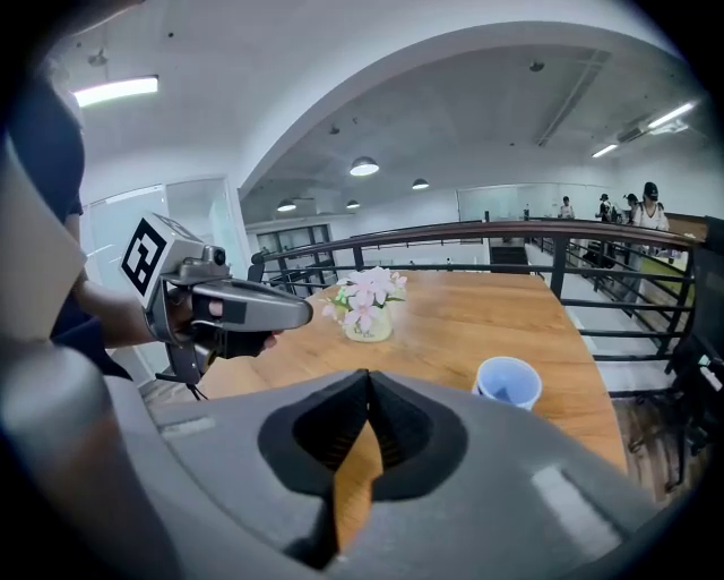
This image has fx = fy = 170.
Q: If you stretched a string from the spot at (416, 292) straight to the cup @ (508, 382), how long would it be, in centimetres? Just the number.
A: 51.7
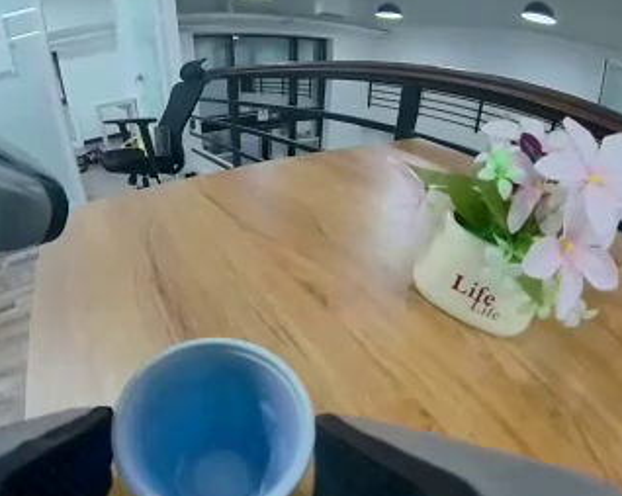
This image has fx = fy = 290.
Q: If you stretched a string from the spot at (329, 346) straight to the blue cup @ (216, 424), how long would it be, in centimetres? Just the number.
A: 15.1
